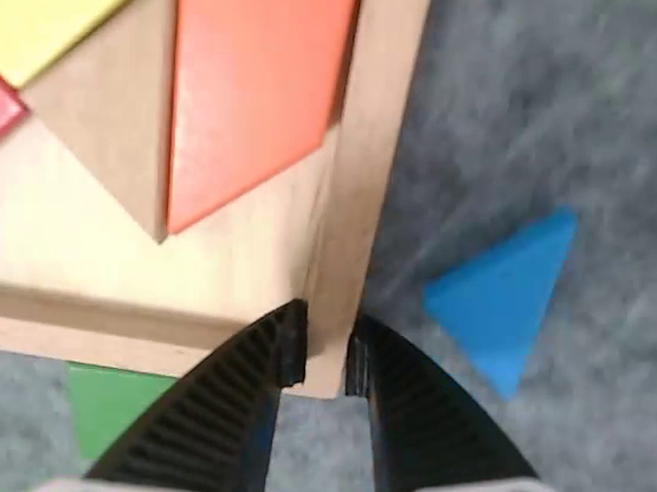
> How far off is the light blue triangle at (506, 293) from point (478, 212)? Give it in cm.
Around 1.8 centimetres.
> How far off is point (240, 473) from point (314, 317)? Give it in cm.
Around 3.8 centimetres.
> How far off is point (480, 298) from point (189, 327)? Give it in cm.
Around 6.7 centimetres.
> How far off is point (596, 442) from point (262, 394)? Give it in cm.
Around 9.8 centimetres.
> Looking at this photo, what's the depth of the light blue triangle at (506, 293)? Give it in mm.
About 112 millimetres from the camera.
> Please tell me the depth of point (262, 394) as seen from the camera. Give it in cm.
Its depth is about 10.0 centimetres.
